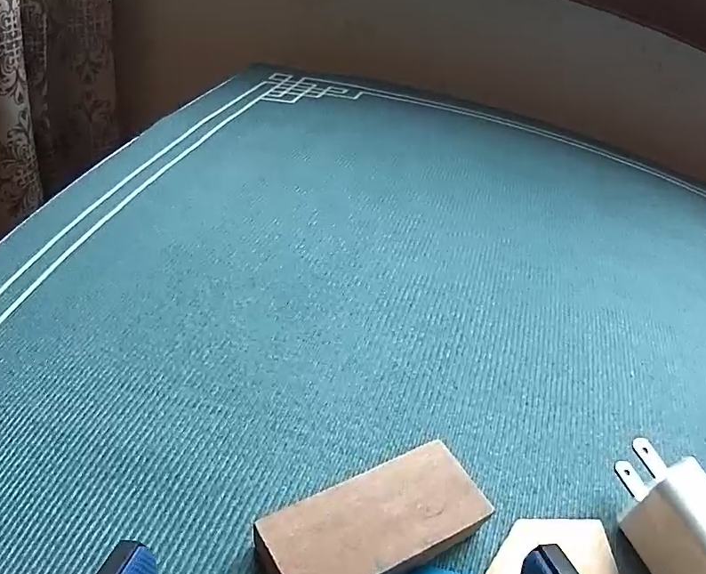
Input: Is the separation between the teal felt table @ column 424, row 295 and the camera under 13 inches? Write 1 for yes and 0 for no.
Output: 1
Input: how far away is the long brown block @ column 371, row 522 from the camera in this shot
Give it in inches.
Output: 5 inches.
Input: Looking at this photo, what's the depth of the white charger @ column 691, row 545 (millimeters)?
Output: 119 millimeters.
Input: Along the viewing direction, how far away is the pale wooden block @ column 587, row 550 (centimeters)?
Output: 12 centimeters.
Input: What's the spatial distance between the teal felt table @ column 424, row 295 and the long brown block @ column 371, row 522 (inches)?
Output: 5 inches.
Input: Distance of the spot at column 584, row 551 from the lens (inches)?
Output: 5 inches.
